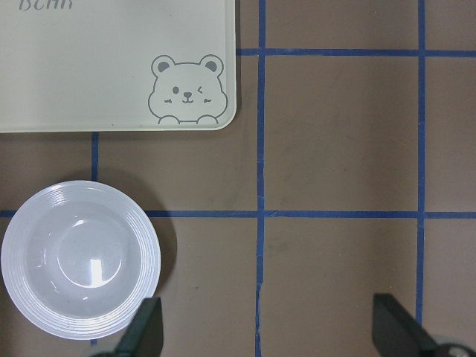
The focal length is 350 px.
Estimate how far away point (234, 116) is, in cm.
50.9
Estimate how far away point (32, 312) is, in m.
0.48
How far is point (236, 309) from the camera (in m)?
0.51
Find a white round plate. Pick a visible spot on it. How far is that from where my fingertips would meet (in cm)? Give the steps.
Where the fingertips would meet: pixel (264, 303), depth ≈ 16.0 cm
White round plate: pixel (81, 259), depth ≈ 50.4 cm
Ahead = object depth - fingertip depth = 50.4 - 16.0 = 34.4 cm
Right of the fingertips ≈ -24.2 cm
Down from the fingertips ≈ 6.0 cm
Straight-line distance = √(ahead² + right² + down²) = √(34.4² + (-24.2)² + 6.0²) = 42.5 cm
